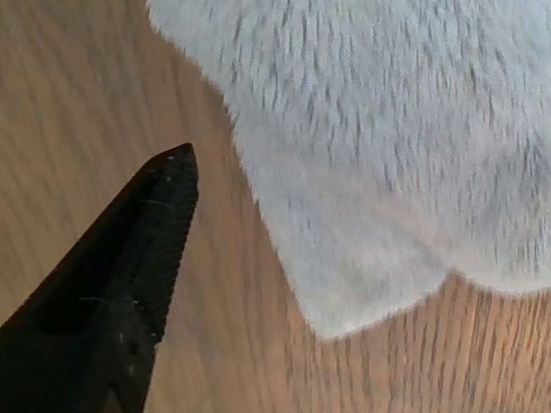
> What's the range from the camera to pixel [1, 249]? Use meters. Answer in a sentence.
Seen from the camera, pixel [1, 249] lies at a depth of 0.261 m.
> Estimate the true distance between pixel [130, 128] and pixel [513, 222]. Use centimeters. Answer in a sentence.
The distance separating pixel [130, 128] and pixel [513, 222] is roughly 14.0 cm.
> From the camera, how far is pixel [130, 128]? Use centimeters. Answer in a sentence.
Relative to the camera, pixel [130, 128] sits at a depth of 21.0 cm.
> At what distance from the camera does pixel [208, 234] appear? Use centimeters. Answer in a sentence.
From where the picture was taken, pixel [208, 234] is about 23.0 cm away.
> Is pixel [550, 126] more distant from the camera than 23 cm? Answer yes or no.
no
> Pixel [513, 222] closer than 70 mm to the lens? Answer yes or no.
no
